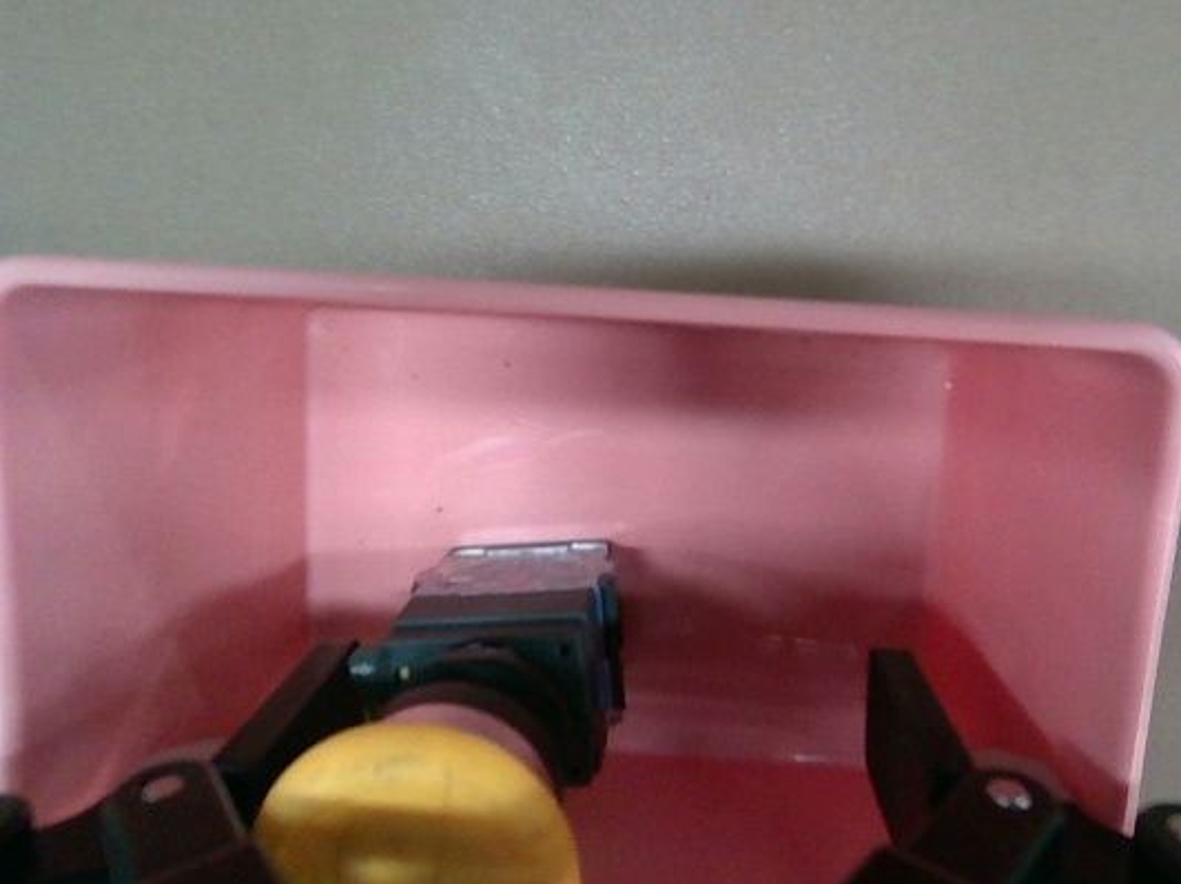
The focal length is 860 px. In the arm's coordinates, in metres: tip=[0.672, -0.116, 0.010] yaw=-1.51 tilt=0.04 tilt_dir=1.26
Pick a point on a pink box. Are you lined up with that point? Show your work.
Pink box: at (1073, 490)
Where the gripper would land: (622, 669)
Error right in the image ≈ 0.071 m
Error up in the image ≈ 0.042 m
Image right, in the arm's axes = (cos(yaw), sin(yaw)) = (cos(-1.51), sin(-1.51)) = (0.061, -0.998)
Image up, in the arm's axes = (-sin(yaw), cos(yaw)) = (0.998, 0.061)
Move = error right · image right + error up · image up = 0.071 · (0.061, -0.998) + 0.042 · (0.998, 0.061) = (0.046, -0.068) m
Target = tip + move = (0.672, -0.116) + (0.046, -0.068) = (0.718, -0.184) m
Length of the move = √(0.046² + (-0.068)²) = 0.082 m
Lined up (within 0.02 m)? 0.082 ≥ 0.02, so no
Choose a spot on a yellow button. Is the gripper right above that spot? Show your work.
Yellow button: at (417, 818)
Where the gripper would land: (622, 669)
Error right in the image ≈ -0.017 m
Error up in the image ≈ 0.013 m (measured in the arm's xy plane; from this camera angle, the point appears below the landing spot)
Image right, in the arm's axes = (cos(yaw), sin(yaw)) = (cos(-1.51), sin(-1.51)) = (0.061, -0.998)
Image up, in the arm's axes = (-sin(yaw), cos(yaw)) = (0.998, 0.061)
Move = error right · image right + error up · image up = -0.017 · (0.061, -0.998) + 0.013 · (0.998, 0.061) = (0.012, 0.018) m
Target = tip + move = (0.672, -0.116) + (0.012, 0.018) = (0.684, -0.098) m
Length of the move = √(0.012² + 0.018²) = 0.022 m
Lined up (within 0.02 m)? 0.022 ≥ 0.02, so no
